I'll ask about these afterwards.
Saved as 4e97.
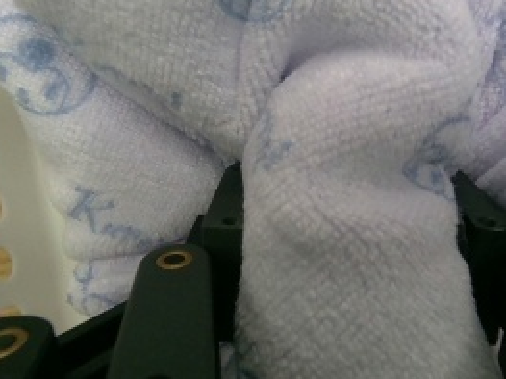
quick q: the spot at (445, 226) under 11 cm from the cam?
yes
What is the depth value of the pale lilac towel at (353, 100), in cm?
6.8 cm
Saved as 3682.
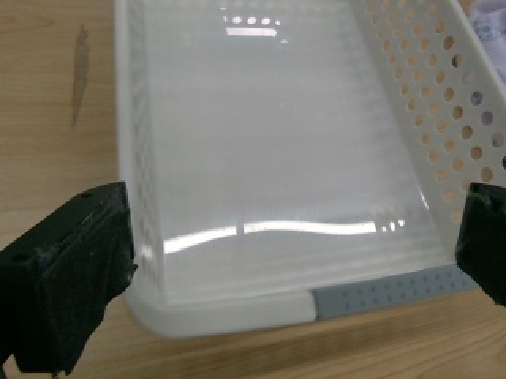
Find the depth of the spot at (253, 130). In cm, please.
24.7 cm
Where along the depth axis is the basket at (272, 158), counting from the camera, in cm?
24.0 cm
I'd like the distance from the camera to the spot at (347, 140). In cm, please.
25.8 cm
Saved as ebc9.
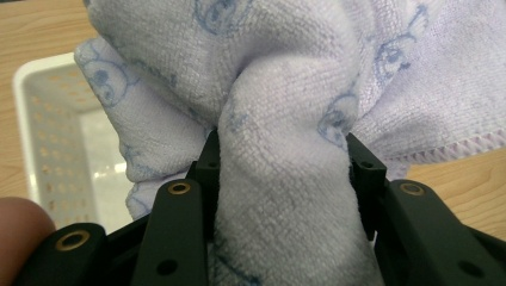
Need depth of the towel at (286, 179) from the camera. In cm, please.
6.6 cm
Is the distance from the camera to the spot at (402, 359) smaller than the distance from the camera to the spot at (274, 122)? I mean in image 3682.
yes
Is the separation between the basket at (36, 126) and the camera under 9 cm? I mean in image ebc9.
no
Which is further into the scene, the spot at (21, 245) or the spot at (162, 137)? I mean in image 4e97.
the spot at (21, 245)
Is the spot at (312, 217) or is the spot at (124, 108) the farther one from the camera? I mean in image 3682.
the spot at (312, 217)
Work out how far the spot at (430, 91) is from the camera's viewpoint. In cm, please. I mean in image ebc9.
11.0 cm
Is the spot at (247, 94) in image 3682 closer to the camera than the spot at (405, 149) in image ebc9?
no
